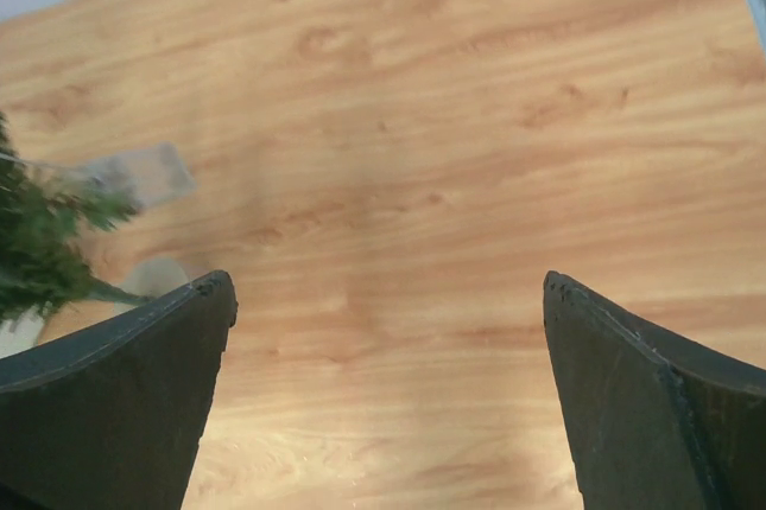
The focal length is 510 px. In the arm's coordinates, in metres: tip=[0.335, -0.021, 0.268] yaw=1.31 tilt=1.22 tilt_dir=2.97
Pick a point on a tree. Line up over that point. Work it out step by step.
Tree: pixel (0, 212)
Going straight down, the gripper lands at: (480, 351)
Error right in the image: about -0.185 m
Error up in the image: about 0.046 m
Image right, in the arm's axes = (cos(yaw), sin(yaw)) = (cos(1.31), sin(1.31)) = (0.258, 0.966)
Image up, in the arm's axes = (-sin(yaw), cos(yaw)) = (-0.966, 0.258)
Move = error right * image right + error up * image up = -0.185 * (0.258, 0.966) + 0.046 * (-0.966, 0.258) = (-0.092, -0.167) m
New position = tip + move = (0.335, -0.021) + (-0.092, -0.167) = (0.243, -0.188) m
Length of the move = sqrt((-0.092)^2 + (-0.167)^2) = 0.191 m
Lined up to begin with (within 0.02 m)? 0.191 >= 0.02, so no
